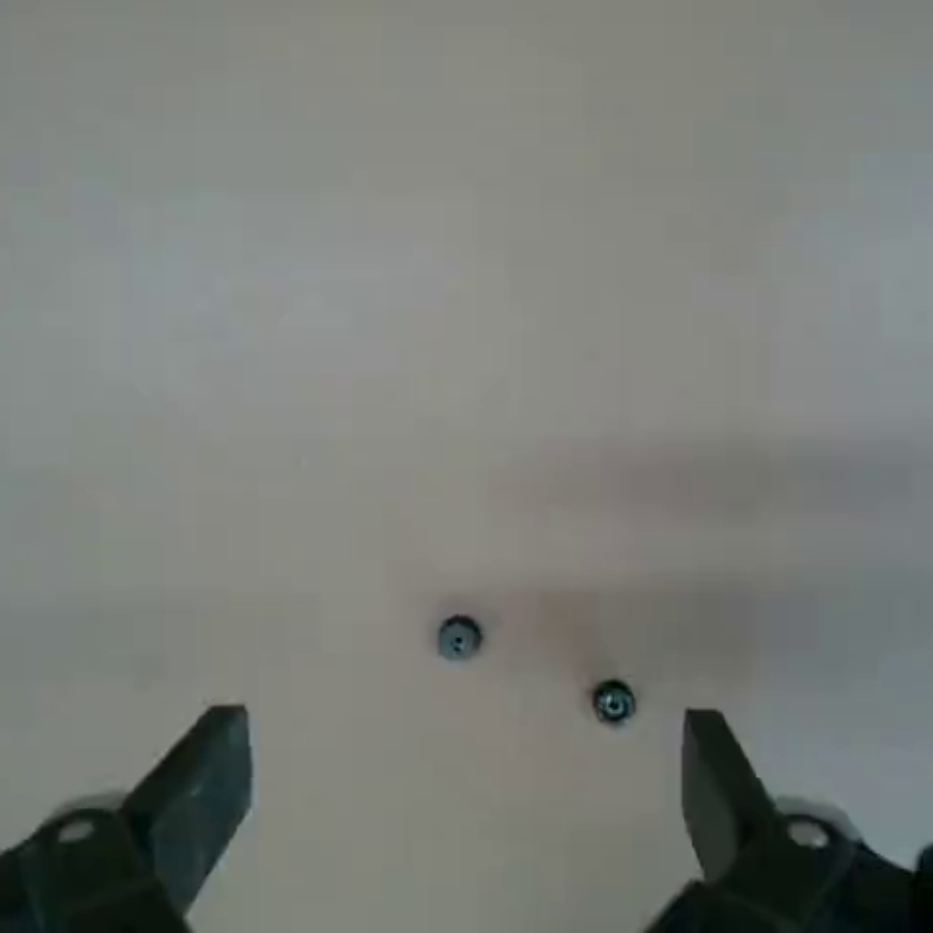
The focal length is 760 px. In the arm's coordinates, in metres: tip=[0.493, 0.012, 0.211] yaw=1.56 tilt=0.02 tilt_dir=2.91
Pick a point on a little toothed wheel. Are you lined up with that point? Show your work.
Little toothed wheel: at (457, 632)
Going straight down, the gripper lands at: (499, 531)
Error right in the image ≈ -0.020 m
Error up in the image ≈ -0.050 m
Image right, in the arm's axes = (cos(yaw), sin(yaw)) = (cos(1.56), sin(1.56)) = (0.011, 1.000)
Image up, in the arm's axes = (-sin(yaw), cos(yaw)) = (-1.000, 0.011)
Move = error right × image right + error up × image up = -0.020 × (0.011, 1.000) + (-0.050) × (-1.000, 0.011) = (0.050, -0.021) m
New position = tip + move = (0.493, 0.012) + (0.050, -0.021) = (0.543, -0.009) m
Distance to move = √(0.050² + (-0.021)²) = 0.054 m
Lined up (within 0.02 m)? 0.054 ≥ 0.02, so no
